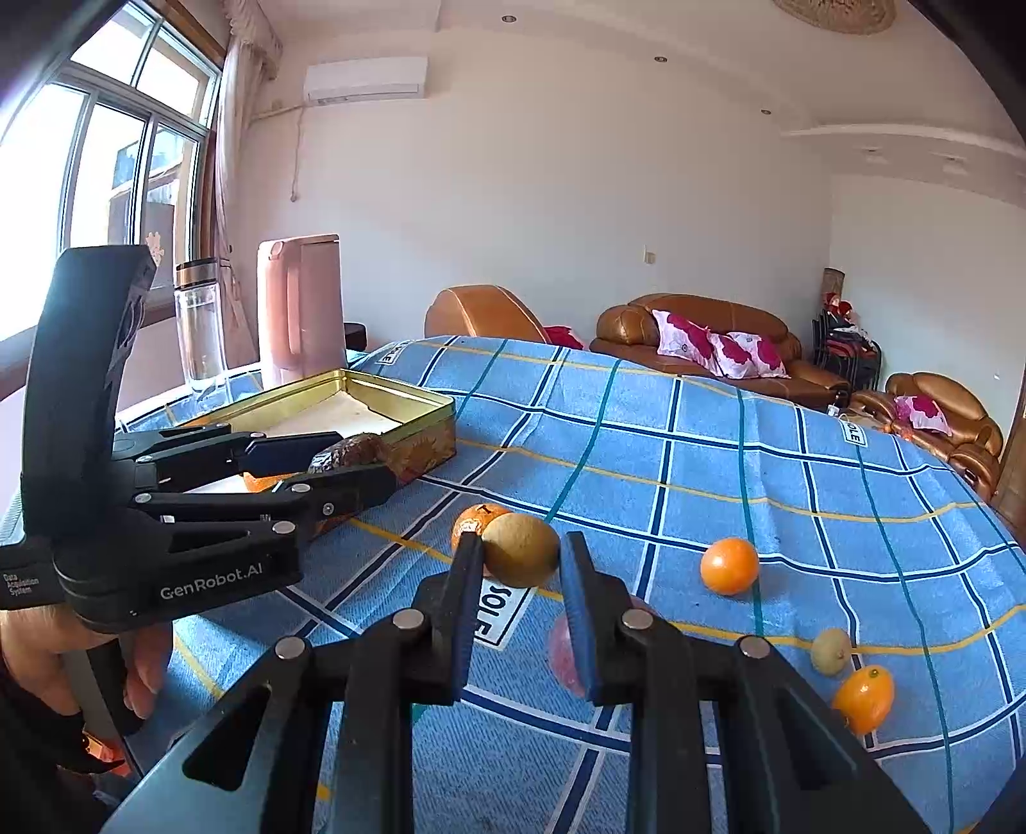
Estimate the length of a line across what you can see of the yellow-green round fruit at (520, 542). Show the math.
Actual size ≈ 2.4 cm
Edges: (520, 514), (520, 587)
Apparent size = 587 - 514 = 73 px
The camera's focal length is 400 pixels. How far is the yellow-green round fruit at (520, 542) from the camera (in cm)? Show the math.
Depth = focal length * actual size / apparent size = 400 * 2.4 / 73 = 13.2 cm
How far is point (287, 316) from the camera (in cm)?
39.9
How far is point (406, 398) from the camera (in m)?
0.40
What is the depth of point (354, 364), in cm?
60.3
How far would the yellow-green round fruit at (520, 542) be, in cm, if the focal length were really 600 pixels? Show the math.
Depth = focal length * actual size / apparent size = 600 * 2.4 / 73 = 19.7 cm
